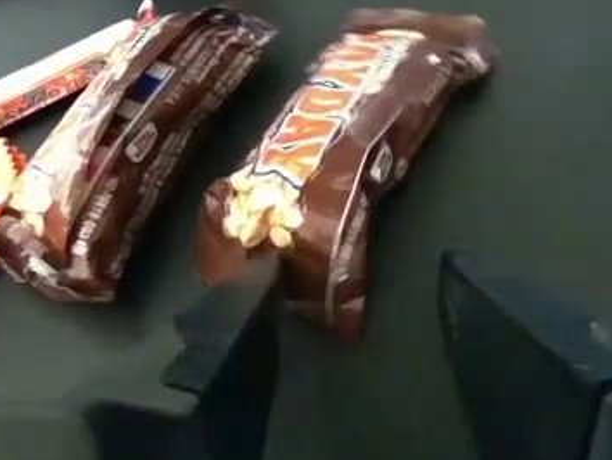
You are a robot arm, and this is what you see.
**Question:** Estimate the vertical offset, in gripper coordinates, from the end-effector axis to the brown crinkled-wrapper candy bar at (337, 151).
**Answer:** up by 2.6 cm

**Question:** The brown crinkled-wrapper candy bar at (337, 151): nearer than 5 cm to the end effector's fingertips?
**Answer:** yes

